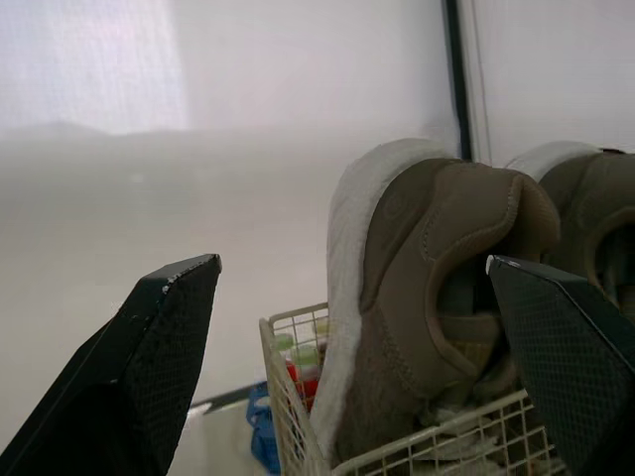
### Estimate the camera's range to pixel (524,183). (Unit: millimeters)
Approximately 147 mm.

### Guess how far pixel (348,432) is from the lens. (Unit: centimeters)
Around 19.4 cm.

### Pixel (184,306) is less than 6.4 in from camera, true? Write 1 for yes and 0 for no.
1

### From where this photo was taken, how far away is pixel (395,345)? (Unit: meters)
The camera is 0.163 m from pixel (395,345).

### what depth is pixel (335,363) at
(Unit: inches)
Its depth is about 7.9 in.

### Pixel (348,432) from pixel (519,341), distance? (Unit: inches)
Just about 5.2 in.

